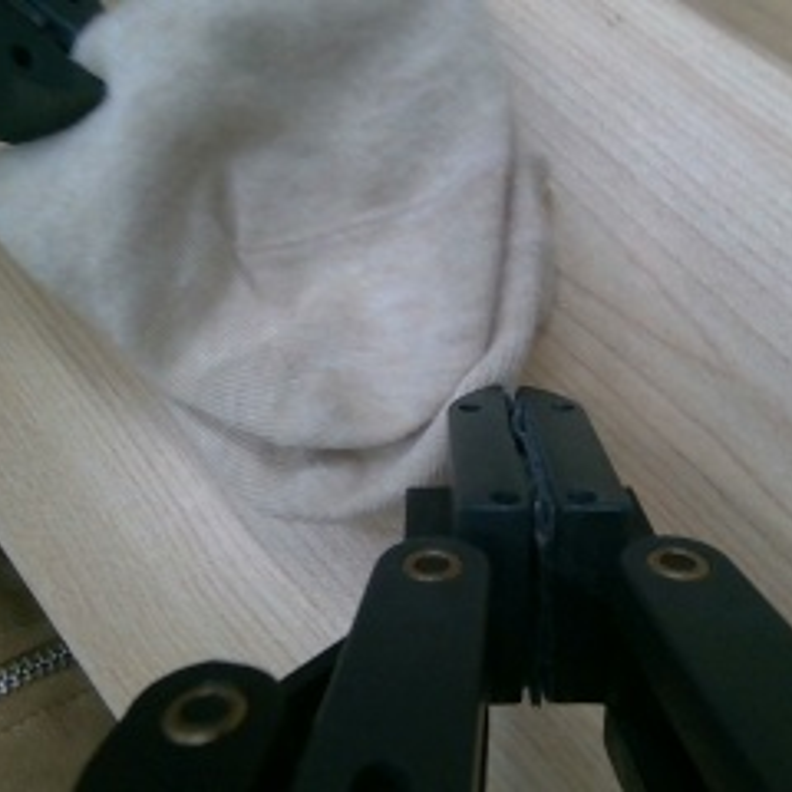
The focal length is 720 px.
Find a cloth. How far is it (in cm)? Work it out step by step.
Pixel: (275, 219)
Endpoints: (135, 365), (491, 46)
Span in the image = sqrt((491 - 135)^2 + (365 - 46)^2) = 478 px
Physical span ≈ 7.7 cm
Depth = focal length * physical span / span in the image = 720 * 7.7 / 478 = 11.6 cm
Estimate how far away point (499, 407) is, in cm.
8.9
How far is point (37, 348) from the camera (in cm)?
15.4
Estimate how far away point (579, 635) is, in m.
0.067
